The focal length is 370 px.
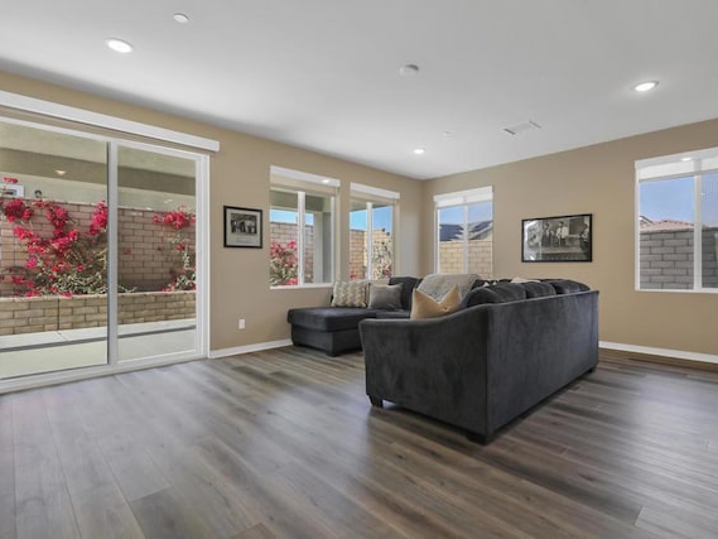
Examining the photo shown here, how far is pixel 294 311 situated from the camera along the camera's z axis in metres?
4.80

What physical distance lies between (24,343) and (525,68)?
4.94m

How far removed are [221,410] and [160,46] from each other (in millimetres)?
2674

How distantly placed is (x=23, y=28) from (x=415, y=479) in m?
3.72

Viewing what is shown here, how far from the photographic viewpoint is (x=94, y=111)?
347 centimetres

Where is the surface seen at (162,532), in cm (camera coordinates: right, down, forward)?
(-76, 102, 145)

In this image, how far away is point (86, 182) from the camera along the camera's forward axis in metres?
3.60

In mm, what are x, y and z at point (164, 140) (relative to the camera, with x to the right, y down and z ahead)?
(-2026, -1344, 3897)

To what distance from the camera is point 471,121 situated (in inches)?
160

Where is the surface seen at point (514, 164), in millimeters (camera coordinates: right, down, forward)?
(2364, -1590, 5560)

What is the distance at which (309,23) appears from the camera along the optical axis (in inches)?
96.3

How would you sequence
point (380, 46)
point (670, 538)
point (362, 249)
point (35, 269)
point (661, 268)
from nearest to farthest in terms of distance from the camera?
point (670, 538) → point (380, 46) → point (35, 269) → point (661, 268) → point (362, 249)

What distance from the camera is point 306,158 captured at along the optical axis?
5.13m

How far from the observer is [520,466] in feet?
6.19

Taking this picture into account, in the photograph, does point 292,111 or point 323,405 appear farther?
point 292,111

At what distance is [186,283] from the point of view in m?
4.23

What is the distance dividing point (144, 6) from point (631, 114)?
174 inches

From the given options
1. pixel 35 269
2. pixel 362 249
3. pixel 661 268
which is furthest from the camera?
pixel 362 249

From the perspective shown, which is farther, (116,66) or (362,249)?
(362,249)

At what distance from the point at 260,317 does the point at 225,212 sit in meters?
1.35

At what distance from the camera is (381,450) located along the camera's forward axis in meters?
2.08

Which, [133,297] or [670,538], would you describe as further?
[133,297]

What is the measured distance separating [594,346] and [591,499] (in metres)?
2.37
